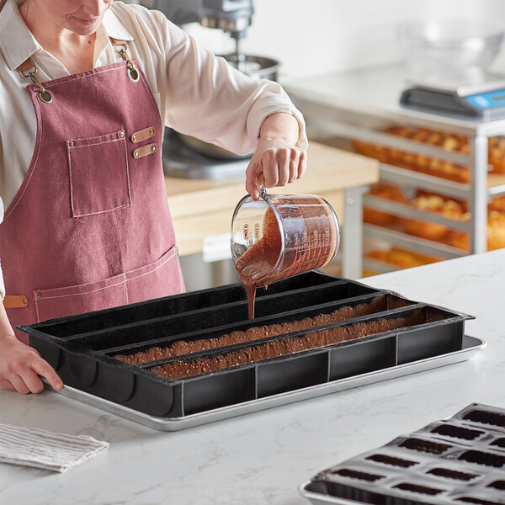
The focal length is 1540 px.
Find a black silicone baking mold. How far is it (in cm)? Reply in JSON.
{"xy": [227, 315], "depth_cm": 259.0}
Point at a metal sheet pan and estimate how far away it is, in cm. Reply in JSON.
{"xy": [277, 399], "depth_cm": 234.7}
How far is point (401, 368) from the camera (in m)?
2.448
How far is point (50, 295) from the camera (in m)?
2.888
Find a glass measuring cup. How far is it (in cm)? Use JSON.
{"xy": [282, 237], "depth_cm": 247.8}
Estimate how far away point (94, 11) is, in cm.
268.4
